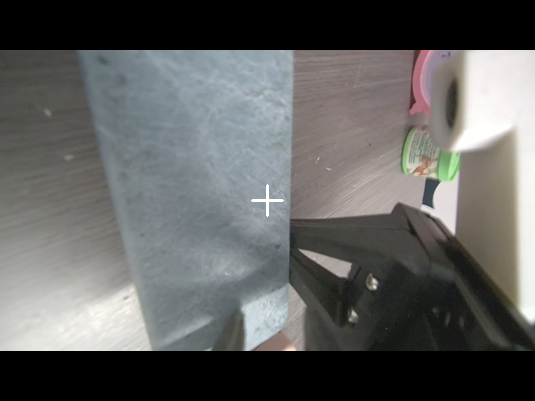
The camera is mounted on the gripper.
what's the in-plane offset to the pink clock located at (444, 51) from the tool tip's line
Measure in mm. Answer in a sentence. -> Jog 184 mm right and 127 mm up.
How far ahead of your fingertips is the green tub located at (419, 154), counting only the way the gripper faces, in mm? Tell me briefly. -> The green tub located at (419, 154): 199 mm.
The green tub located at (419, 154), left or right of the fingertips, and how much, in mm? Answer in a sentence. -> That's 189 mm right.
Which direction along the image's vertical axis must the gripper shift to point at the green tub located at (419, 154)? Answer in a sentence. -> Move the hand up.
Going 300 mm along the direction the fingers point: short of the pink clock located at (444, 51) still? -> No.
